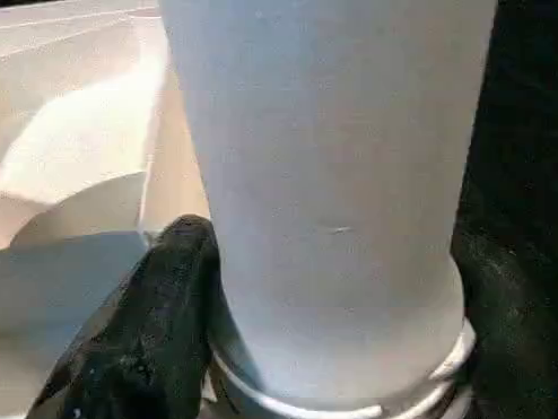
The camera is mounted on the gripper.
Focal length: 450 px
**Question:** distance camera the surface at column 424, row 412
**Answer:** 3.0 in

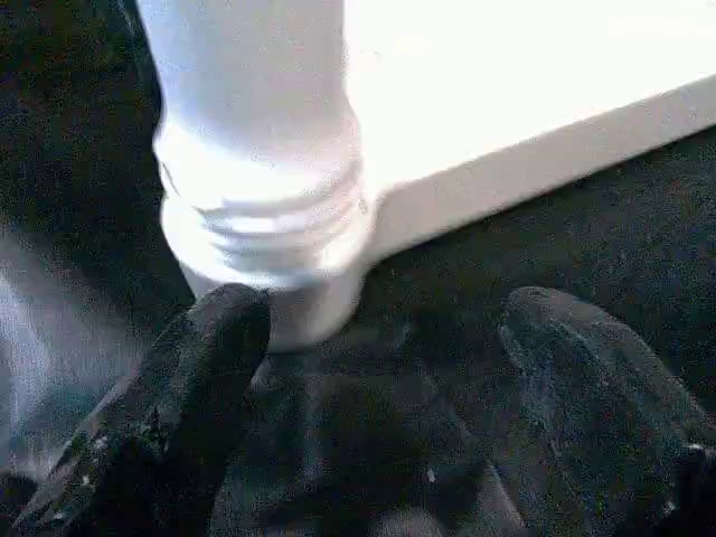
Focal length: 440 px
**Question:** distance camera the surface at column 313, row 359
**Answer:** 5.3 in

